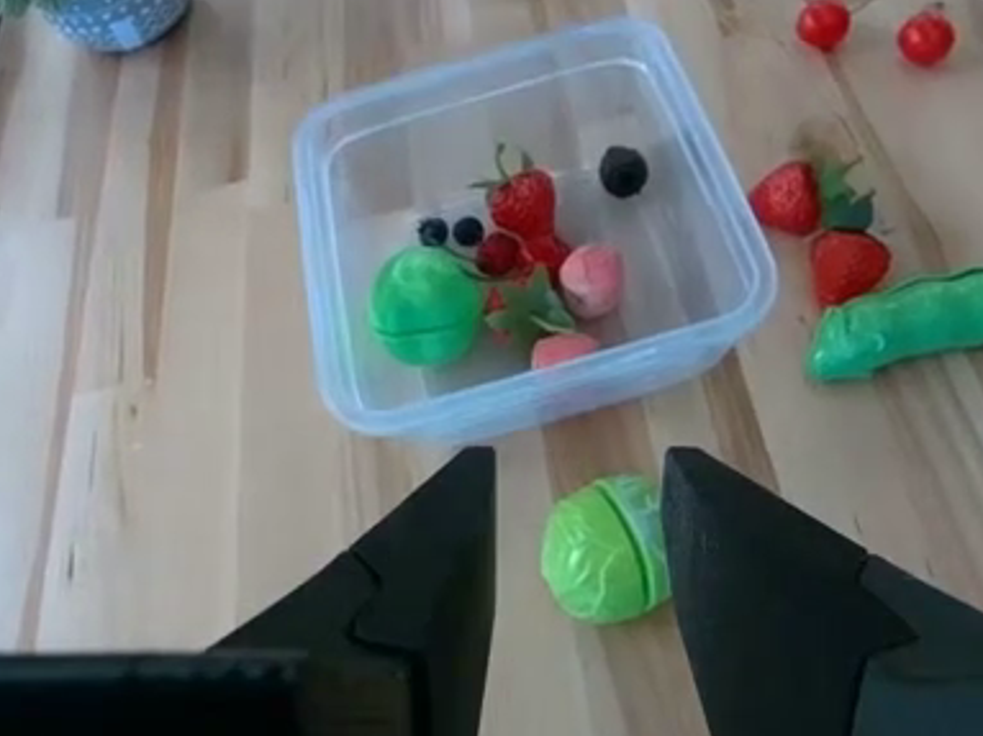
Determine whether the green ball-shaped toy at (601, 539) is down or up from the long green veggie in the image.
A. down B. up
A
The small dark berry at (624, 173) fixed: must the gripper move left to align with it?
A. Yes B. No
B
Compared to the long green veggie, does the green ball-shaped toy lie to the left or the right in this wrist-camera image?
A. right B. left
B
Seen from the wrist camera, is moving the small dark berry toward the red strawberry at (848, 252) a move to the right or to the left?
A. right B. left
A
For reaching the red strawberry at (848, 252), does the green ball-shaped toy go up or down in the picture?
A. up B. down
A
